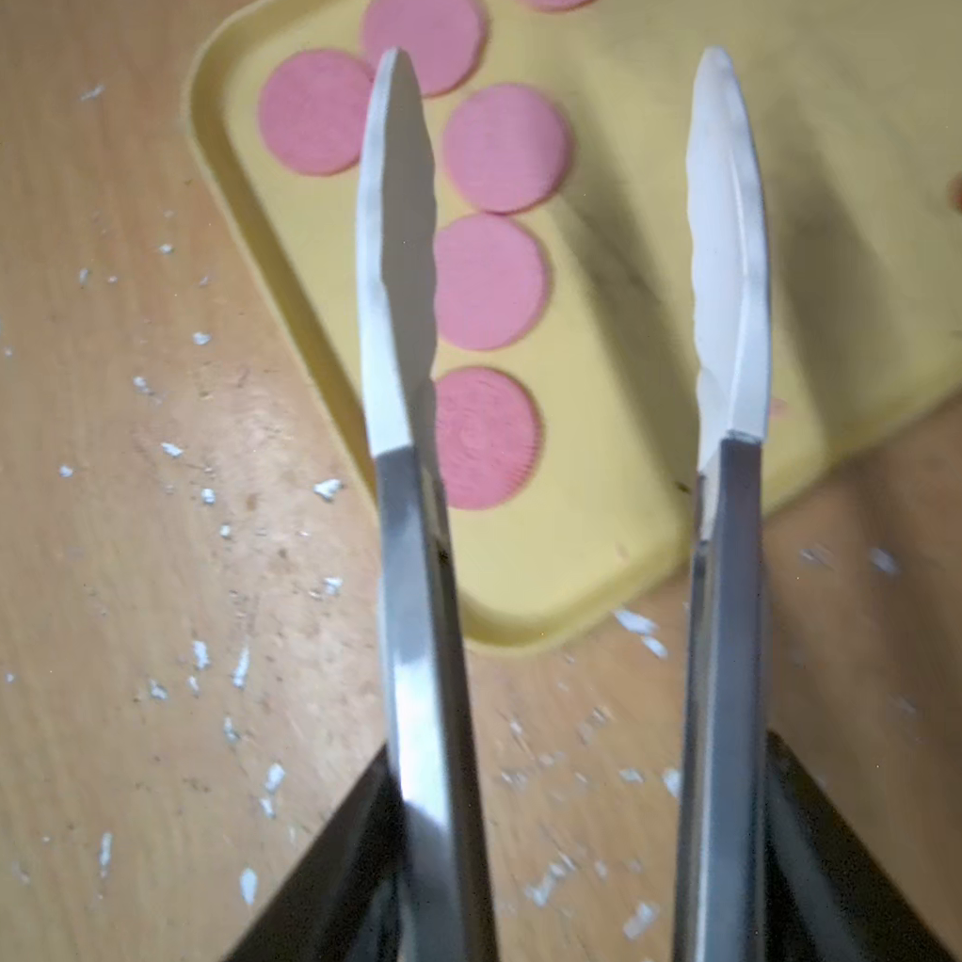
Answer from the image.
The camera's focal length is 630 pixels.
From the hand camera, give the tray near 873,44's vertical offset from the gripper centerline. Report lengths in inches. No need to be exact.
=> 4 inches up
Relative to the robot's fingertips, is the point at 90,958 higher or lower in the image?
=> Lower
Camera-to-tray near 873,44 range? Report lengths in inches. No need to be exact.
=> About 9 inches
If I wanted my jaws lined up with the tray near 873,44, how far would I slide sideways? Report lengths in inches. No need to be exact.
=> 4 inches to the right
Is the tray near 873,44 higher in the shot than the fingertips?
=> Yes
